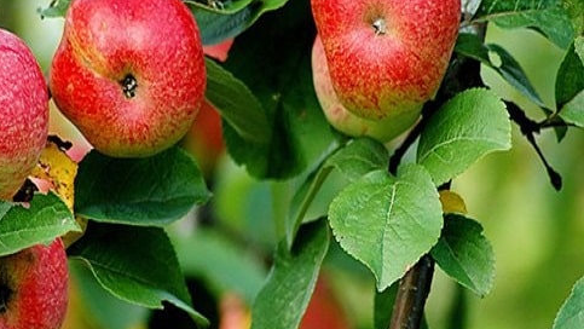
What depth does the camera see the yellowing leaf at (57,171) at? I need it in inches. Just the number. 37.9
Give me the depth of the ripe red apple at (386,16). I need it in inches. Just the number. 36.3
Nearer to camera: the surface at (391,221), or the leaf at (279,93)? surface at (391,221)
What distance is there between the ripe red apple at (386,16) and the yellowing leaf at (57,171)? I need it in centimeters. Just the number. 15.6
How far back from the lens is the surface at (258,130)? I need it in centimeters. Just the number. 108.0
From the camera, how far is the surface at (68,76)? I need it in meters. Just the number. 0.928
